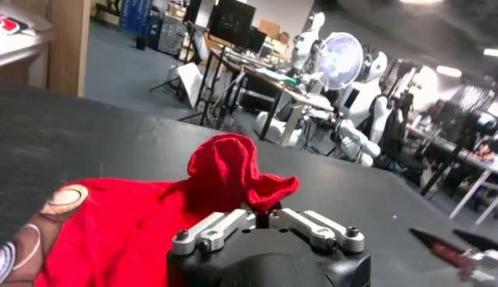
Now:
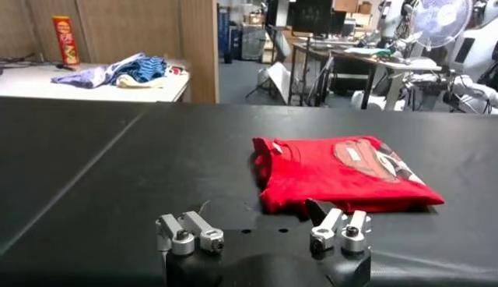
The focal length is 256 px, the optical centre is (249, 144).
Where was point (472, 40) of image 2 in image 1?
[358, 91]
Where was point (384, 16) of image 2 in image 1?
[296, 49]
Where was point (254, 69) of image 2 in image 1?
[167, 63]
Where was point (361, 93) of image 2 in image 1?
[266, 114]
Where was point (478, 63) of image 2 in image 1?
[359, 112]
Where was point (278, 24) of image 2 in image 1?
[198, 23]
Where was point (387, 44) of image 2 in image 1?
[294, 75]
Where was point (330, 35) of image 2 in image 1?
[248, 51]
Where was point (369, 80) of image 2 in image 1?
[274, 104]
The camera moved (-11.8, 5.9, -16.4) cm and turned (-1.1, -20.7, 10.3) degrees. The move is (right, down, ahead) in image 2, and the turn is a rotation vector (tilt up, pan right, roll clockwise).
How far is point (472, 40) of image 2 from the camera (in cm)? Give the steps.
Same point in image 1: (358, 91)
Lens distortion: small
With the camera's turn undone = (358, 91) rotated by (1.1, 20.7, -10.3) degrees = (478, 38)
Disparity in x = 478 - 472 = 6 px, too small to triangulate
Depth by eye ~ 171.5 cm
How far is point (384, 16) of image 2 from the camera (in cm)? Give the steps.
Same point in image 1: (296, 49)
Lens distortion: small
With the camera's turn undone = (296, 49) rotated by (1.1, 20.7, -10.3) degrees = (381, 13)
Disparity in x = 381 - 384 = -3 px, too small to triangulate
Depth by eye ~ 264.5 cm
